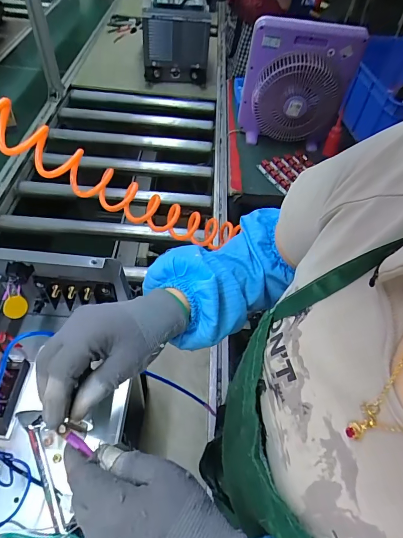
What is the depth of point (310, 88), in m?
1.02
